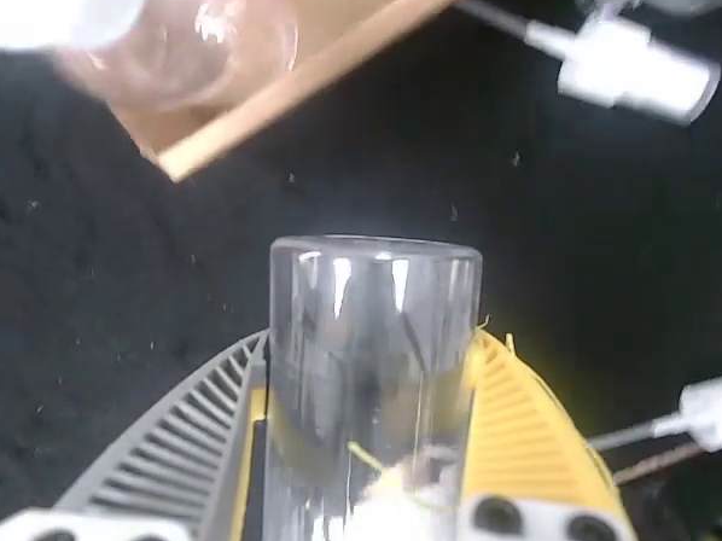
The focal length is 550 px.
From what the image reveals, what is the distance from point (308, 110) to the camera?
0.636ft

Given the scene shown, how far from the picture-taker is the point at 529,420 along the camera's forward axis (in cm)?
10.1

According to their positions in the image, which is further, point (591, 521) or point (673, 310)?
point (673, 310)

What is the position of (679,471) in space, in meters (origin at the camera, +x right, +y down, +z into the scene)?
(0.133, 0.084, 0.234)

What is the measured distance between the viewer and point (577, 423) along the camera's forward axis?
0.751 ft

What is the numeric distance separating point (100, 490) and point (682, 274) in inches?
8.23

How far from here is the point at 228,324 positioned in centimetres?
21.7

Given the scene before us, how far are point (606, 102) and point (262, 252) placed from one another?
5.30 inches

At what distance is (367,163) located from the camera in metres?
0.20

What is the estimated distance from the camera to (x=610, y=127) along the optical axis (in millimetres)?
196

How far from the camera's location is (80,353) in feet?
0.72

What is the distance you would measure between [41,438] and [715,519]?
11.55 inches

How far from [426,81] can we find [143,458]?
0.501 ft

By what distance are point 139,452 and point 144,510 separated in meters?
0.01

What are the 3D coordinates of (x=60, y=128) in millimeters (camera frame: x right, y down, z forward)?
(-108, -51, 195)

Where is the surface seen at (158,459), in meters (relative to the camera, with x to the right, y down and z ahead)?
(-0.033, 0.031, 0.089)

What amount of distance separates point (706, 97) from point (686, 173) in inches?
1.04

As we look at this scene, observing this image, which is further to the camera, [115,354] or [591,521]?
[115,354]

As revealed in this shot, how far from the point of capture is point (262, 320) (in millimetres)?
216

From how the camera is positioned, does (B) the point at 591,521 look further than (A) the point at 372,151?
No

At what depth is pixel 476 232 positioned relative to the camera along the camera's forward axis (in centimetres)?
20.7
